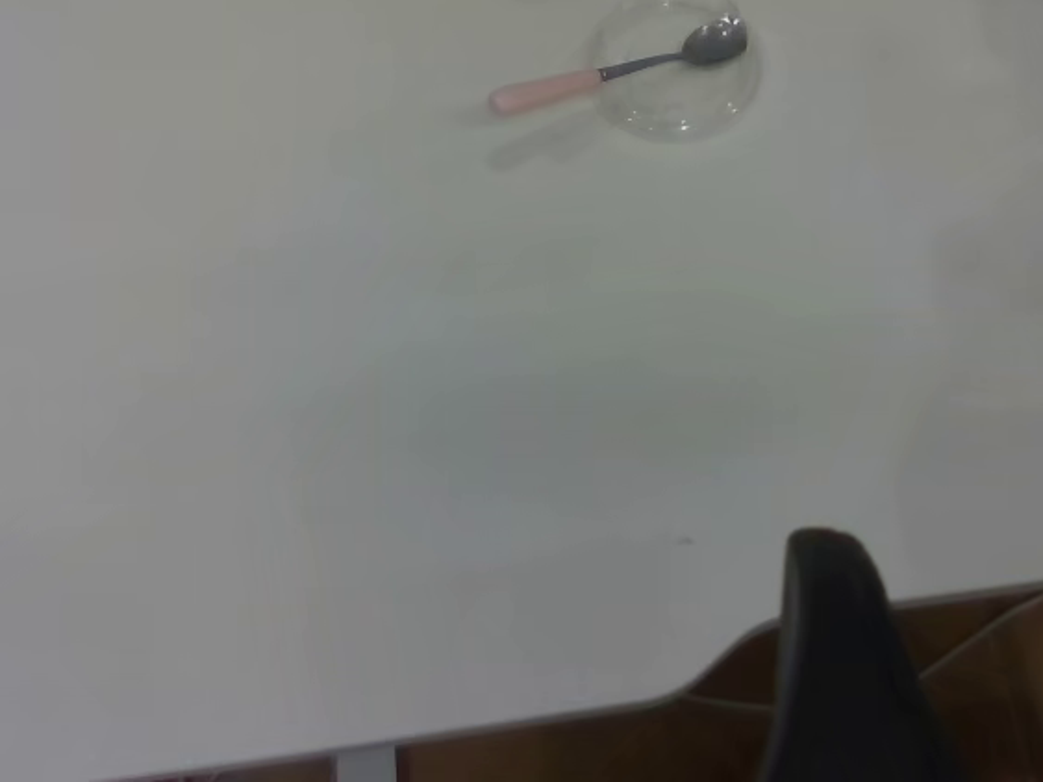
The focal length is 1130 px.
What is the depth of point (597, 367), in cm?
50.9
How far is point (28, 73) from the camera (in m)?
0.59
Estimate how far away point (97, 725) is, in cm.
44.9
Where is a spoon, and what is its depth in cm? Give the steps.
Pixel: (723, 39)
Edges: (496, 112), (746, 31)
Span in pixels = sqrt((746 - 496)^2 + (112 - 31)^2) = 263 px
True span: about 13.5 cm
Distance from the camera = focal length * true span / span in pixels = 1130 * 13.5 / 263 = 58.0 cm
